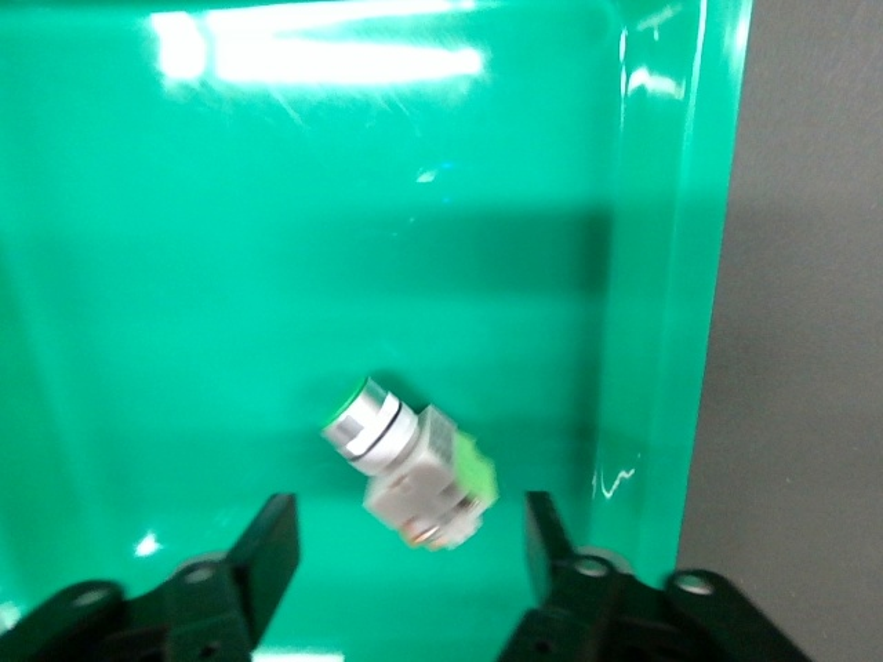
<question>Could you tell me how far to the left or right the grey green-capped button near (x=407, y=462) is from the fingers? Answer in inches.</question>
<answer>left: 0.1 inches</answer>
<question>Looking at the image, how far left or right of the fingertips is the green tray near (x=167, y=305)? Answer in inches.</question>
<answer>left: 3.6 inches</answer>
<question>In the picture from the camera on the wrist, what's the up/down difference between the grey green-capped button near (x=407, y=462) and the gripper's direction line? Answer in inches.</question>
<answer>up: 0.7 inches</answer>
<question>Compute the distance along the gripper's forward axis from the finger tips to the grey green-capped button near (x=407, y=462). Answer in inches.</question>
<answer>approx. 0.7 inches</answer>
